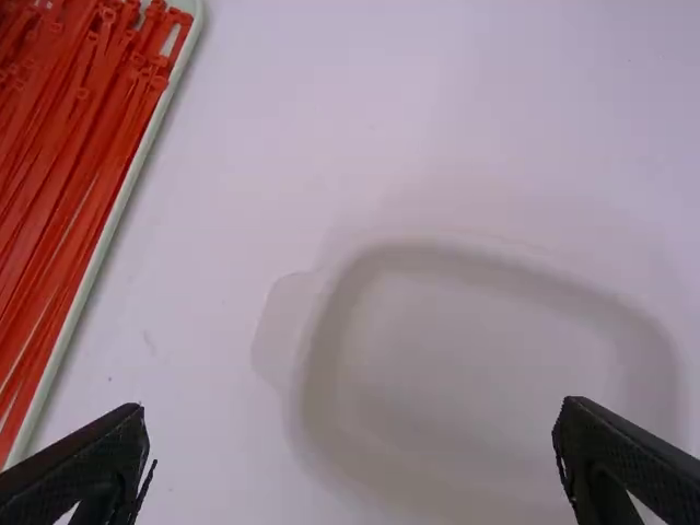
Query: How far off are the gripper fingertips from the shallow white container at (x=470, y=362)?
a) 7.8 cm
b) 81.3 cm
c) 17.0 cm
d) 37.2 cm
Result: c) 17.0 cm
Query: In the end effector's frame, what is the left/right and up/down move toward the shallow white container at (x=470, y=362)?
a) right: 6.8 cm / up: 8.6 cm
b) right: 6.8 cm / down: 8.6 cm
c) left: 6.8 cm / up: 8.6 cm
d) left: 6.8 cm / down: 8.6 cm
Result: b) right: 6.8 cm / down: 8.6 cm
